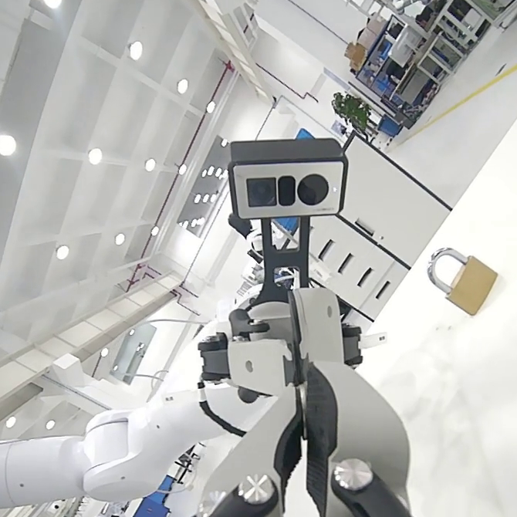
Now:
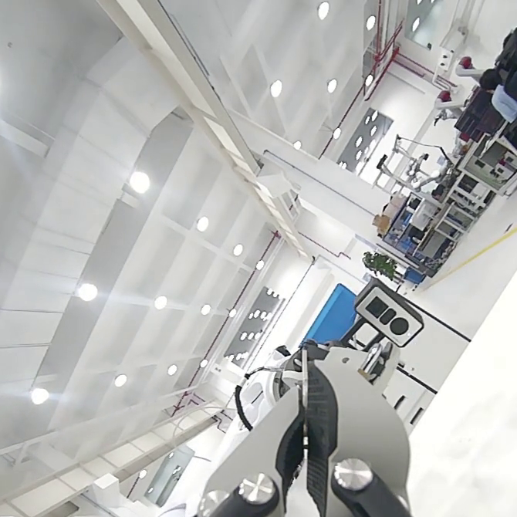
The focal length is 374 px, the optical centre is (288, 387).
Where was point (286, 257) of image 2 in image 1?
[242, 97]
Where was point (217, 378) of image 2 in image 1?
[172, 248]
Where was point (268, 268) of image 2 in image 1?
[220, 111]
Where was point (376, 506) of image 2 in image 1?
on the gripper
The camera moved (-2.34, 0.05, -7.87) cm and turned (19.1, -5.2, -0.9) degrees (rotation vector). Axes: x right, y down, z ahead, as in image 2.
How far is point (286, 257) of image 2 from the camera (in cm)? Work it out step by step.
In image 1: (242, 97)
Lens distortion: too large to triangulate
Depth ≈ 603.5 cm
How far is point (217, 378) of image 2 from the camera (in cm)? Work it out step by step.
In image 1: (172, 248)
Lens distortion: small
Without the rotation = (172, 248) rotated by (-19.1, 5.2, 0.9) degrees = (216, 379)
Parallax in x = 216 - 217 = -1 px, too small to triangulate
Depth ≈ 612.4 cm
